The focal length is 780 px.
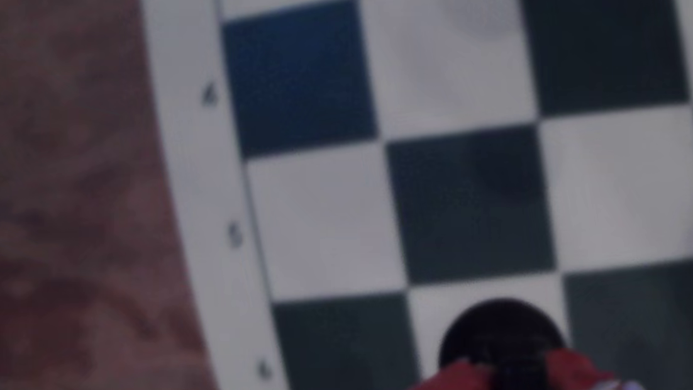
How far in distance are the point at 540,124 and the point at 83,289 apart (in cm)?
13.6

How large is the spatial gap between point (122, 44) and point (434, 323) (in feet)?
0.366

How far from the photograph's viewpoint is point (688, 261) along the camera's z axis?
170 mm

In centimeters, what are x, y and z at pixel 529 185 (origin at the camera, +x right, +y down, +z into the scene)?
(4.2, -0.2, 17.7)

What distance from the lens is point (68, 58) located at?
0.204 metres

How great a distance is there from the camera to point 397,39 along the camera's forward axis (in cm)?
18.0

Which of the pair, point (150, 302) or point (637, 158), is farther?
point (150, 302)

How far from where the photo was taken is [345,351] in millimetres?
194

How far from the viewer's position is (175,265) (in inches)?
8.01

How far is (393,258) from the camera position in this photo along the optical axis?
187 millimetres

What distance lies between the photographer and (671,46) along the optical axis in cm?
16.4

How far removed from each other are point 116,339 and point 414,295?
0.296ft

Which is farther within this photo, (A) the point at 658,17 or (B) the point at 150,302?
(B) the point at 150,302

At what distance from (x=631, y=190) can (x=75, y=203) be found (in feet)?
0.493

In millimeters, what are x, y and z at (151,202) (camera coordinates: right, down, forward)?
(-53, 2, 203)

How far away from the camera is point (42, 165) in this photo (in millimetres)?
211

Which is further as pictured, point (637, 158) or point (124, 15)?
point (124, 15)

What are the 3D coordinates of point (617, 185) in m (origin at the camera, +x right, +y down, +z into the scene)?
(0.062, -0.002, 0.172)

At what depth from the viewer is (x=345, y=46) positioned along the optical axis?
0.601 feet

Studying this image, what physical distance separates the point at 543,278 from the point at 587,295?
11mm

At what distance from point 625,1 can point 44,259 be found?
17.6cm
